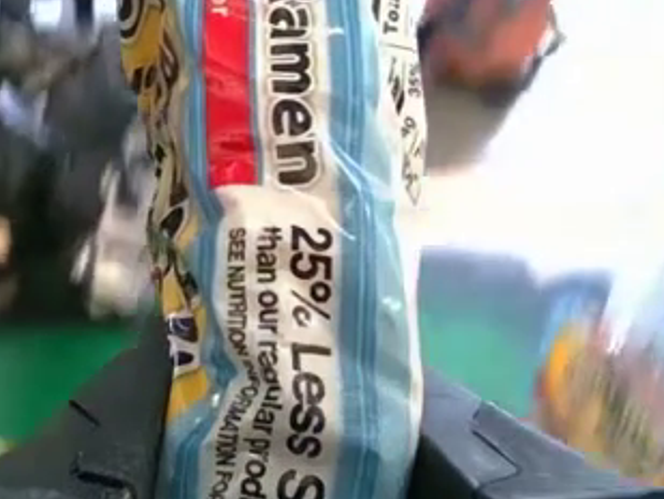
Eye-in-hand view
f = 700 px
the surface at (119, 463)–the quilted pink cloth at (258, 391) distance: not in view
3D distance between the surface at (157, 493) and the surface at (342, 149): 4.0 cm
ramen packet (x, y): (271, 175)
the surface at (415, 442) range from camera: 7.3 cm
